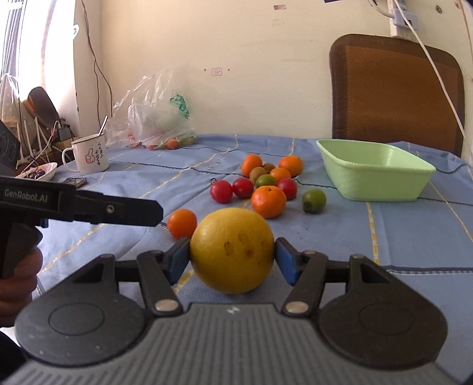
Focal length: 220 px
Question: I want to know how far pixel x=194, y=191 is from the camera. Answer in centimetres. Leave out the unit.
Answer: 32.5

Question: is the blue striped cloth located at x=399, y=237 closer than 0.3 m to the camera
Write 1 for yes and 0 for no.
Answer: 1

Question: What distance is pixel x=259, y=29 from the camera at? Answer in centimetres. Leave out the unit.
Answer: 46.7

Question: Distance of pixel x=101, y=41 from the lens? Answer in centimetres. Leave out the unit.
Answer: 68.1

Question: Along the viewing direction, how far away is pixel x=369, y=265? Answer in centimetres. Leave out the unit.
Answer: 7.4

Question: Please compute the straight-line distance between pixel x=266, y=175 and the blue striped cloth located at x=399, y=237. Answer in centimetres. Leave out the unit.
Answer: 19.1

